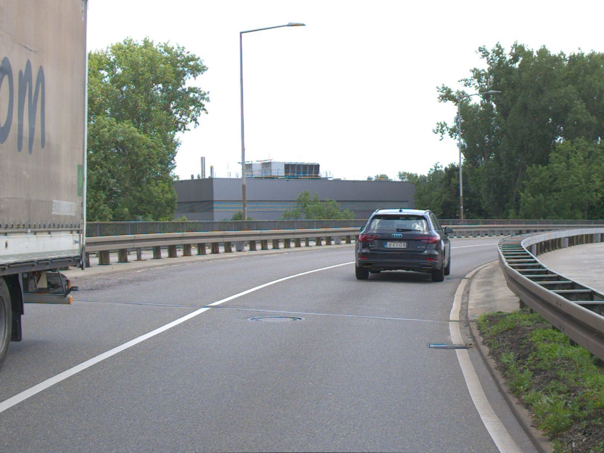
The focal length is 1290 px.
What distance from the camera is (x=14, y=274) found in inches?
432

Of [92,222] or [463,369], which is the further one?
[92,222]

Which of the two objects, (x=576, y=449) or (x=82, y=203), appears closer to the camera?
(x=576, y=449)

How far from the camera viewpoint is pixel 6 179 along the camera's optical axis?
35.3 ft

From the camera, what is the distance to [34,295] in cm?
1193

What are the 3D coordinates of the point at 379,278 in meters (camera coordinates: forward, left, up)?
(25.89, -1.55, -1.04)

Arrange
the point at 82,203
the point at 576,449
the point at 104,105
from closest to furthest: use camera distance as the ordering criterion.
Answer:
1. the point at 576,449
2. the point at 82,203
3. the point at 104,105

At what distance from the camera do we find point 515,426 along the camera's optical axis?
9.29 m

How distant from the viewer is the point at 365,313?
1853cm

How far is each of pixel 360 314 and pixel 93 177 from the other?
18.2 ft

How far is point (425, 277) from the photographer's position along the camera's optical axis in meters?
26.5

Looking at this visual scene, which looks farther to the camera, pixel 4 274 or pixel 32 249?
pixel 32 249

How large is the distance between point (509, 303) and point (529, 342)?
5746mm

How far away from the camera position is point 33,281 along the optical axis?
1168cm

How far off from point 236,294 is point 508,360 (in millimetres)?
9937

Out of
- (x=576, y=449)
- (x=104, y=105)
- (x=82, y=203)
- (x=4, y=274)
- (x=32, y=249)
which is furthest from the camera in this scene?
(x=104, y=105)

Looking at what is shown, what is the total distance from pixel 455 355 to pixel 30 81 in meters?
5.26

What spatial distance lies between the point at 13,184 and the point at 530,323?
6243 mm

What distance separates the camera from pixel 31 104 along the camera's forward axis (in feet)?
38.1

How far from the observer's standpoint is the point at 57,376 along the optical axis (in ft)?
39.0

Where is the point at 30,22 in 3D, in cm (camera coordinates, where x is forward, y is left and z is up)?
(1160, 244, 182)

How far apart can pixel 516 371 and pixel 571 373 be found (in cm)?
114

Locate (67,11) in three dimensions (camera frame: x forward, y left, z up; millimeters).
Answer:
(12830, 2331, 2120)
